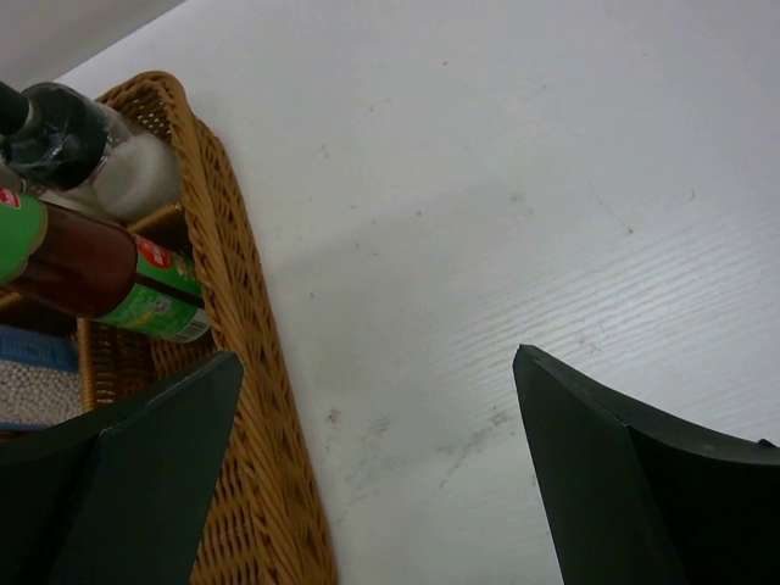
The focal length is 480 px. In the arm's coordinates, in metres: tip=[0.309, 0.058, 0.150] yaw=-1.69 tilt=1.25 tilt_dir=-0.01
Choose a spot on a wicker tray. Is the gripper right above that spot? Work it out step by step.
Wicker tray: pixel (266, 535)
Where the gripper would land: (463, 409)
Error right in the image ≈ -0.079 m
Error up in the image ≈ -0.058 m
Image right, in the arm's axes = (cos(yaw), sin(yaw)) = (cos(-1.69), sin(-1.69)) = (-0.119, -0.993)
Image up, in the arm's axes = (-sin(yaw), cos(yaw)) = (0.993, -0.119)
Move = error right * image right + error up * image up = -0.079 * (-0.119, -0.993) + (-0.058) * (0.993, -0.119) = (-0.048, 0.085) m
New position = tip + move = (0.309, 0.058) + (-0.048, 0.085) = (0.261, 0.143) m
Distance to move = sqrt((-0.048)^2 + 0.085^2) = 0.098 m
Lined up (within 0.02 m)? 0.098 >= 0.02, so no
